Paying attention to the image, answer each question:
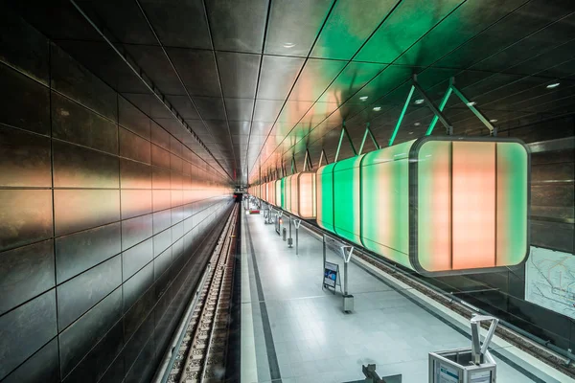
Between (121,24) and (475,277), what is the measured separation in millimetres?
12432

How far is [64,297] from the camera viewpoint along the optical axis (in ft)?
9.37

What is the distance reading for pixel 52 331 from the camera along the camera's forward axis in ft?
8.66

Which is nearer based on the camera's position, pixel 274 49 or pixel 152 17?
pixel 152 17

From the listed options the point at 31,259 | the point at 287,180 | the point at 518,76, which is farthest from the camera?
the point at 287,180

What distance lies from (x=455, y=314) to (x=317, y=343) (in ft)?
14.2

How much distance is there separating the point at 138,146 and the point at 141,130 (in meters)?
0.37

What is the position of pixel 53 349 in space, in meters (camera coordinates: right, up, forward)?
(-2.66, -1.79, 2.64)

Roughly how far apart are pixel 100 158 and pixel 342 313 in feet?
22.6

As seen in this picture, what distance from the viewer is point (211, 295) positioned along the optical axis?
924 centimetres

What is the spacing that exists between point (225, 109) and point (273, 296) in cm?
622

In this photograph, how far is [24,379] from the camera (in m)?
2.26

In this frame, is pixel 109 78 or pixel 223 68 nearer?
pixel 223 68

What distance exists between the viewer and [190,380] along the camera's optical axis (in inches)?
196

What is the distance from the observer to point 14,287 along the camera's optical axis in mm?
2201

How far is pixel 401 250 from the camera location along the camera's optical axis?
2.62 meters

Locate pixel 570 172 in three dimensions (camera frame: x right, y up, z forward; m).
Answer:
(7.59, 0.50, 6.23)

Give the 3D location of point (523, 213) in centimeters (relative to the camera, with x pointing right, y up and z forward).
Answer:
(256, -23, 252)

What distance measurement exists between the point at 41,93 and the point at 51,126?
36 centimetres

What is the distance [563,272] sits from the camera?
237 inches

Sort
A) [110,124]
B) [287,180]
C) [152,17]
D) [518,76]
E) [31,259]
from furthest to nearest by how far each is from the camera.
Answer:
1. [287,180]
2. [110,124]
3. [518,76]
4. [31,259]
5. [152,17]

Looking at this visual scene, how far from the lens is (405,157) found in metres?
2.51
